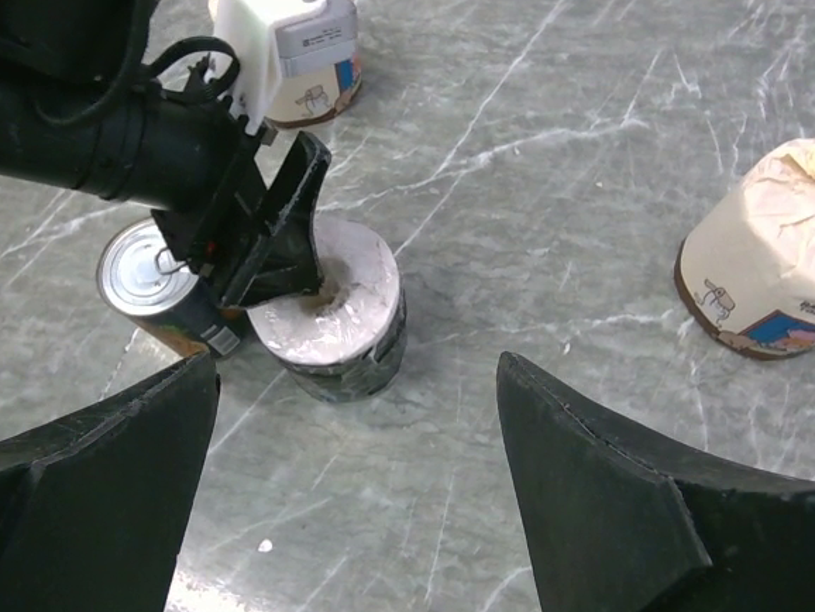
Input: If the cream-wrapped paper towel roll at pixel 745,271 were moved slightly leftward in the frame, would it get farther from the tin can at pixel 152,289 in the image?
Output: no
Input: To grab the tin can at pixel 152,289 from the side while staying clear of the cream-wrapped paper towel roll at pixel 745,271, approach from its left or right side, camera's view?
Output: left
